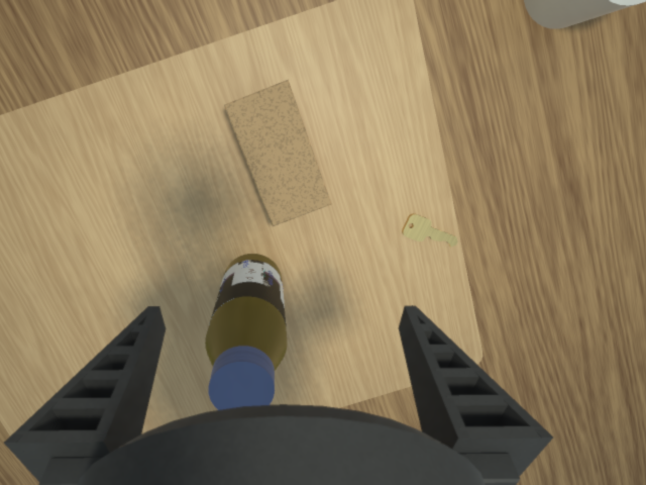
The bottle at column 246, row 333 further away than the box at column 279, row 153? no
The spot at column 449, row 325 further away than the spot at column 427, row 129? yes
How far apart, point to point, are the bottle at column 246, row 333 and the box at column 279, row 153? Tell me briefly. Best guess: 4.6 inches.
